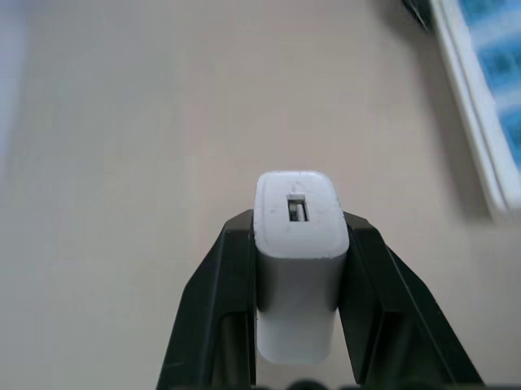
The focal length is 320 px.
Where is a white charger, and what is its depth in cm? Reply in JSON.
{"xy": [299, 260], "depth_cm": 7.4}
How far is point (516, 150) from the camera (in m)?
0.166
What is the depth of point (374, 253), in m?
0.074
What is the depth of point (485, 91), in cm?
18.1
